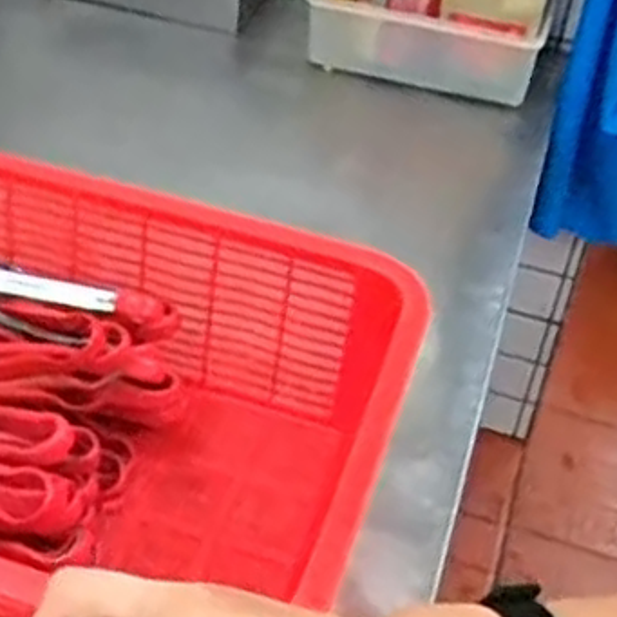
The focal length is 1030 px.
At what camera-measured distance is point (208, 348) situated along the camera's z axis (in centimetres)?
86.4

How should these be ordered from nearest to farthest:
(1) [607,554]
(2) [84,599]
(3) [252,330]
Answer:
1. (2) [84,599]
2. (3) [252,330]
3. (1) [607,554]

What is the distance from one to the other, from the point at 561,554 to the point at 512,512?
100 mm

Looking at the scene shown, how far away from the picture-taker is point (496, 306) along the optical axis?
100.2 cm

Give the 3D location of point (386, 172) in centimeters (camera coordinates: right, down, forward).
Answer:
(9.2, -16.2, 122.5)

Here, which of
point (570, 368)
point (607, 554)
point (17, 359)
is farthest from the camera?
point (570, 368)

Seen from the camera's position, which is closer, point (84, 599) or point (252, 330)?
point (84, 599)

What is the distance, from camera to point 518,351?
169.6 centimetres

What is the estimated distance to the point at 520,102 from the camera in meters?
1.224

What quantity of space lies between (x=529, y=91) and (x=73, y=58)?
55.4 cm

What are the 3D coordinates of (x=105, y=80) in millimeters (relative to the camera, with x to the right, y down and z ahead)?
(-250, -281, 1258)

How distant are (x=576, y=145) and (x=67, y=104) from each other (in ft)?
2.072

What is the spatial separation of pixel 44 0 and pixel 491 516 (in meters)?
1.085

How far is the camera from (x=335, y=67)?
4.143ft

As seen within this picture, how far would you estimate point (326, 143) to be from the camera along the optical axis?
122.9cm

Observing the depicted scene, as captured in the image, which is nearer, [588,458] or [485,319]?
[485,319]

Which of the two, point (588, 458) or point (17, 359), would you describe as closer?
point (17, 359)

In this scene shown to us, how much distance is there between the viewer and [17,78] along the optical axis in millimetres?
1241

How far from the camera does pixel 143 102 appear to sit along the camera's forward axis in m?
1.256

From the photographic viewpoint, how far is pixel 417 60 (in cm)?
122.7

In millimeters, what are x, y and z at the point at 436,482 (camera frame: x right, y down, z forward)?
(106, 144, 868)

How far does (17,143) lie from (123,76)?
0.155m

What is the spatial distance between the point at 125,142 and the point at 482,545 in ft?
2.993
